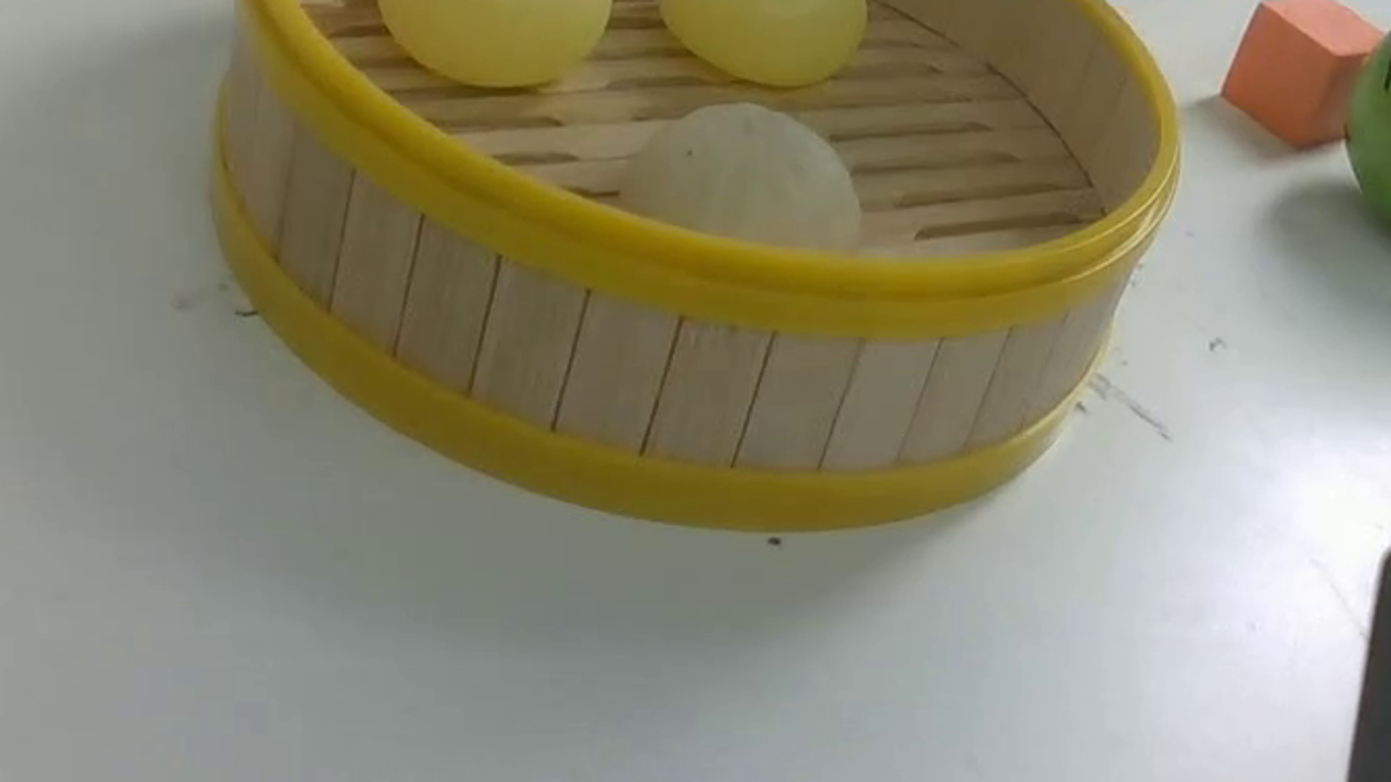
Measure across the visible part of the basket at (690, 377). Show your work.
Actual size: about 19.4 cm
Edges: (239, 39), (1120, 290)
Size in the image = sqrt((1120 - 239)^2 + (290 - 39)^2) = 916 px
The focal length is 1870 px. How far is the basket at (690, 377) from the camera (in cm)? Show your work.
Depth = focal length * actual size / size in the image = 1870 * 19.4 / 916 = 39.6 cm
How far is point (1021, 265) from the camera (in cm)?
37.7
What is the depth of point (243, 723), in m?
0.317
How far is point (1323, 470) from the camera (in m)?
0.462
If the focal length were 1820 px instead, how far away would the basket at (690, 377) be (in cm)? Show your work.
Depth = focal length * actual size / size in the image = 1820 * 19.4 / 916 = 38.5 cm
